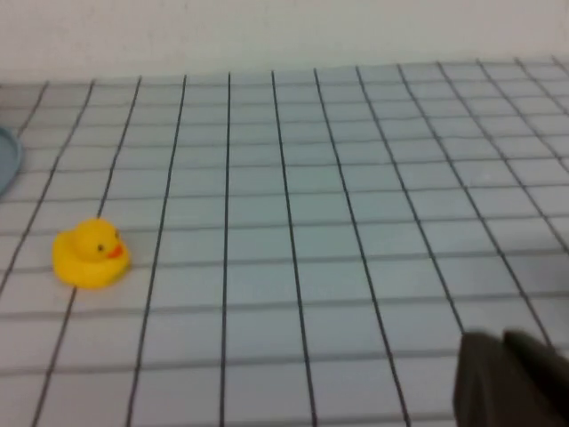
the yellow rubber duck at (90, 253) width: 4 centimetres
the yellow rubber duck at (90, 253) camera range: 28 centimetres
